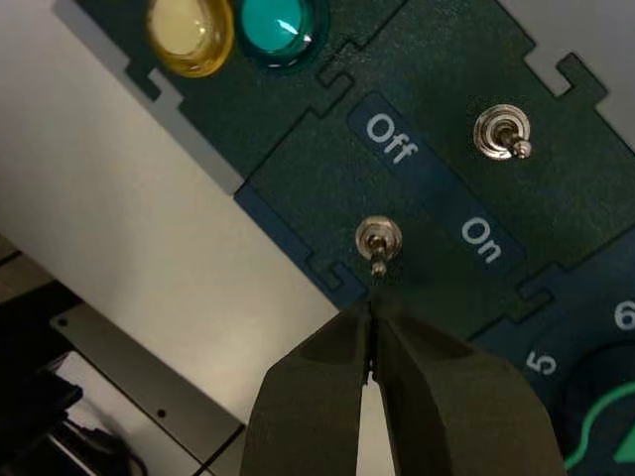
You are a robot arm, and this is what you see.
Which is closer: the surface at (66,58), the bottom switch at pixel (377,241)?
bottom switch at pixel (377,241)
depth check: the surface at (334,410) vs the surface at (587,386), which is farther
surface at (587,386)
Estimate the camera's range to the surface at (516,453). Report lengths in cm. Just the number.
6.8
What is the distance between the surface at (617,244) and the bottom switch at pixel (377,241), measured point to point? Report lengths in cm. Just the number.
7.7
